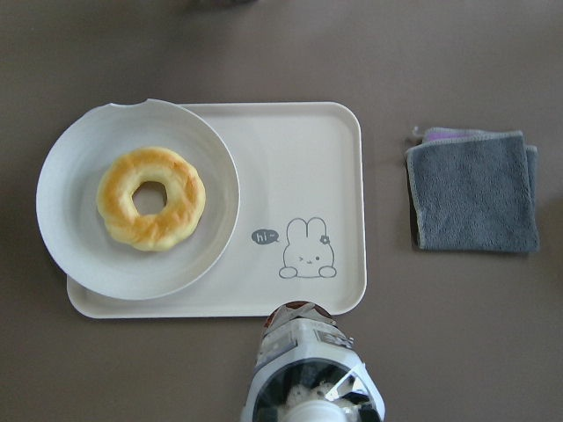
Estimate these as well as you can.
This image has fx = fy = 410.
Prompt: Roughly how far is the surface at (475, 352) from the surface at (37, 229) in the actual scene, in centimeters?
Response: 46.9

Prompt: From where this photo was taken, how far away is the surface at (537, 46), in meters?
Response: 0.448

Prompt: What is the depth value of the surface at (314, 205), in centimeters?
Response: 42.8

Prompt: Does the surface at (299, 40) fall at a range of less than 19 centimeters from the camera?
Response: No.

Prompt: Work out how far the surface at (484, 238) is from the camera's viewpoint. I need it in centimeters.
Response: 41.4

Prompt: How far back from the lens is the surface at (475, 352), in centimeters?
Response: 40.9

